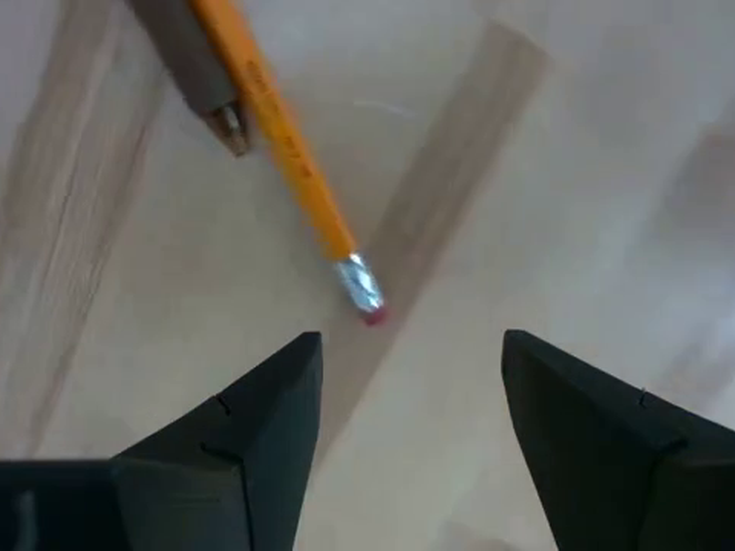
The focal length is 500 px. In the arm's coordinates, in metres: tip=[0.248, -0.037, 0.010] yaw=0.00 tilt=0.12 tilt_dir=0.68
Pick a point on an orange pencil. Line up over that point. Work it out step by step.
Orange pencil: at (222, 22)
Going straight down, the gripper lands at: (408, 322)
Error right in the image ≈ -0.041 m
Error up in the image ≈ 0.070 m
Image right, in the arm's axes = (cos(yaw), sin(yaw)) = (cos(0.00), sin(0.00)) = (1.000, 0.000)
Image up, in the arm's axes = (-sin(yaw), cos(yaw)) = (0.000, 1.000)
Move = error right * image right + error up * image up = -0.041 * (1.000, 0.000) + 0.070 * (0.000, 1.000) = (-0.041, 0.070) m
Goal = tip + move = (0.248, -0.037) + (-0.041, 0.070) = (0.207, 0.033) m
Length of the move = sqrt((-0.041)^2 + 0.070^2) = 0.081 m
Already lined up (within 0.02 m)? 0.081 >= 0.02, so no
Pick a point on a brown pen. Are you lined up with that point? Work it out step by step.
Brown pen: at (189, 55)
Going straight down, the gripper lands at: (408, 322)
Error right in the image ≈ -0.048 m
Error up in the image ≈ 0.064 m
Image right, in the arm's axes = (cos(yaw), sin(yaw)) = (cos(0.00), sin(0.00)) = (1.000, 0.000)
Image up, in the arm's axes = (-sin(yaw), cos(yaw)) = (0.000, 1.000)
Move = error right * image right + error up * image up = -0.048 * (1.000, 0.000) + 0.064 * (0.000, 1.000) = (-0.048, 0.064) m
Goal = tip + move = (0.248, -0.037) + (-0.048, 0.064) = (0.200, 0.027) m
Length of the move = sqrt((-0.048)^2 + 0.064^2) = 0.080 m
Lined up (within 0.02 m)? 0.080 >= 0.02, so no
